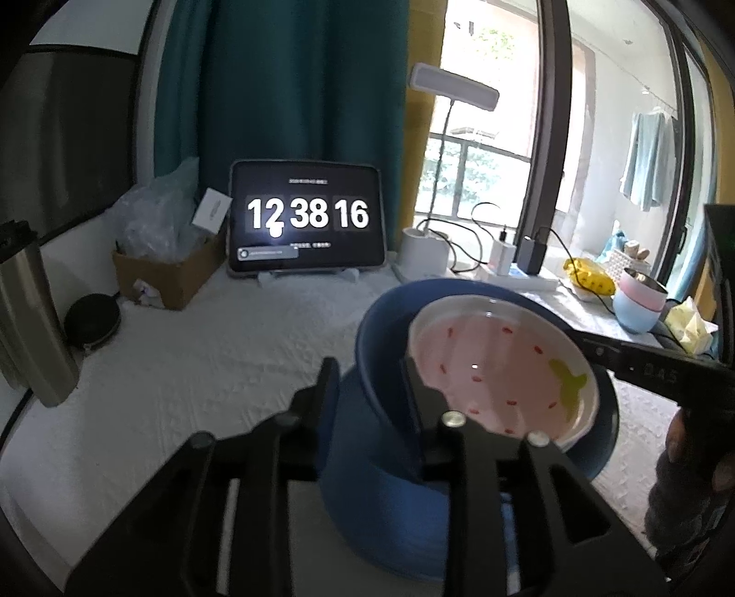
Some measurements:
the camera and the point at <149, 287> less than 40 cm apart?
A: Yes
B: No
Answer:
A
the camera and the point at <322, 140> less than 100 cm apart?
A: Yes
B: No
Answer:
A
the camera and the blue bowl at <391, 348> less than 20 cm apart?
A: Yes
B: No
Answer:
A
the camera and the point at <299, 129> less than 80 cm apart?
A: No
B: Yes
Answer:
B
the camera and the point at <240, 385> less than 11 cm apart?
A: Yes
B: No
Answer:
B
